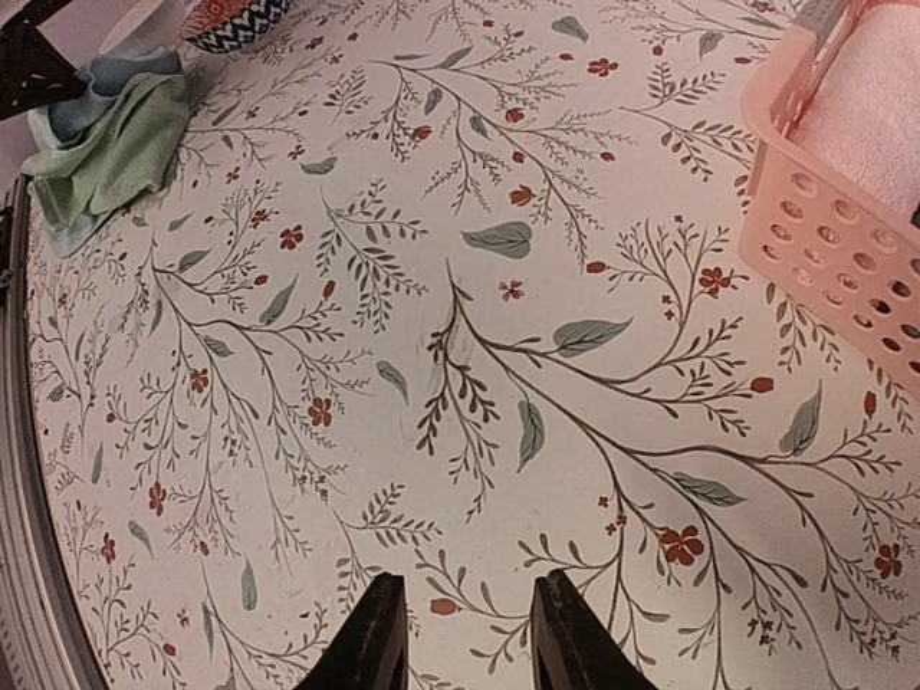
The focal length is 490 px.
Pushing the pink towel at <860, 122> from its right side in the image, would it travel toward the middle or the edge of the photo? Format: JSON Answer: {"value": "the middle"}
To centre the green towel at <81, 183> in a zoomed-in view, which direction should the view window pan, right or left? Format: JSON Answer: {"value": "left"}
